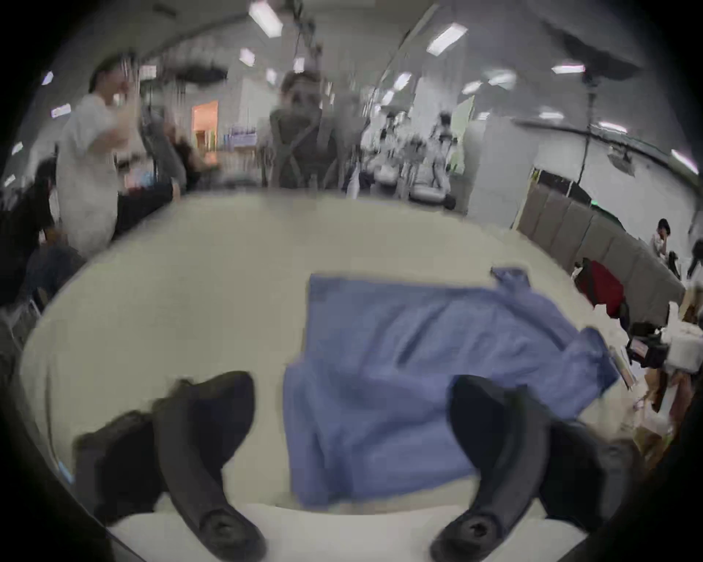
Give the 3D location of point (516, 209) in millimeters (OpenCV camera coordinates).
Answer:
(2705, -1201, 2612)

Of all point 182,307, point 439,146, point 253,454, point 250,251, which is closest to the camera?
point 253,454

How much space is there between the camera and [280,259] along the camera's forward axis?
17.68 inches

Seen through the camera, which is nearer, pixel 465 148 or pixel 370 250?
pixel 370 250

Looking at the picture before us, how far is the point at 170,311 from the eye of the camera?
276 millimetres

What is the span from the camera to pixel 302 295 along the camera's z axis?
0.357 meters

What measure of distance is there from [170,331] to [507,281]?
0.750 meters

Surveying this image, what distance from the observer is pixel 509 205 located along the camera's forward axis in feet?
8.567

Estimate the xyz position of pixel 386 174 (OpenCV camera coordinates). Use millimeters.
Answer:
(630, -1951, 3434)

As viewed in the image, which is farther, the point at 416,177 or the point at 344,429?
the point at 416,177

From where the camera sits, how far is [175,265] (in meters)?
0.387

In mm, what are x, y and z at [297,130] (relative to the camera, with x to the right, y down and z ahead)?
(-261, -722, 800)

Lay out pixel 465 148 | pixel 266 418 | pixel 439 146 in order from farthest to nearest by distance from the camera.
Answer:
pixel 465 148 > pixel 439 146 > pixel 266 418

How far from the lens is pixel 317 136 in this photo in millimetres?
845

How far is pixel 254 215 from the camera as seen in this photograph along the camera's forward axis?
67.5 cm

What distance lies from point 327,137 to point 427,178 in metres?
3.114

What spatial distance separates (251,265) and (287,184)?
2.891 feet

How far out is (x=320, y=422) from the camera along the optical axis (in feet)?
0.632

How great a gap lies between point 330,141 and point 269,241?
2.285 feet

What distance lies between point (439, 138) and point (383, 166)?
4.151 ft

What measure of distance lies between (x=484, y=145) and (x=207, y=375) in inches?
139.99

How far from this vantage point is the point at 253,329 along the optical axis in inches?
11.16

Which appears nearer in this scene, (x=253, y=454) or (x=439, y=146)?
(x=253, y=454)
